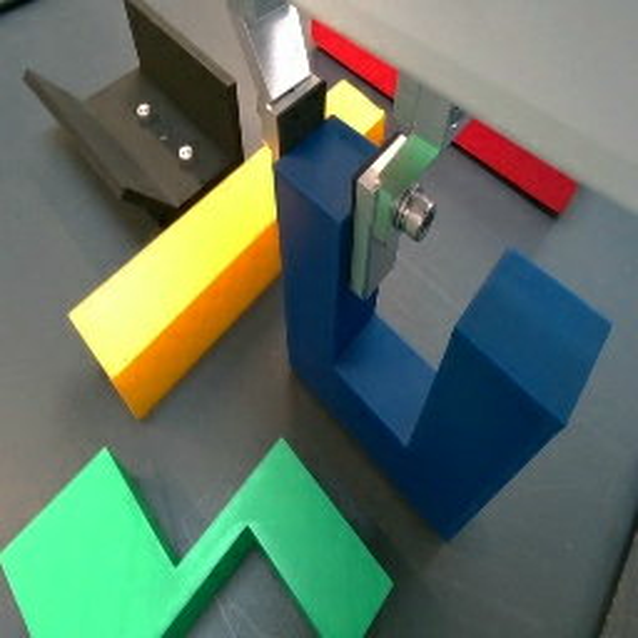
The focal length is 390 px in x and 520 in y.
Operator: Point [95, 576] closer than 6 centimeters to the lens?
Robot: no
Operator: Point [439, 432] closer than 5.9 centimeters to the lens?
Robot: no
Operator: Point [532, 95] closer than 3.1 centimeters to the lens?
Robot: no
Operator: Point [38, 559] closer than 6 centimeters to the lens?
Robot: no
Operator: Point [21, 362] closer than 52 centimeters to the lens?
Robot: yes
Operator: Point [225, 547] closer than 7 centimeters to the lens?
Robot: no
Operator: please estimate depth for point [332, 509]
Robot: Roughly 15.5 centimeters from the viewpoint.
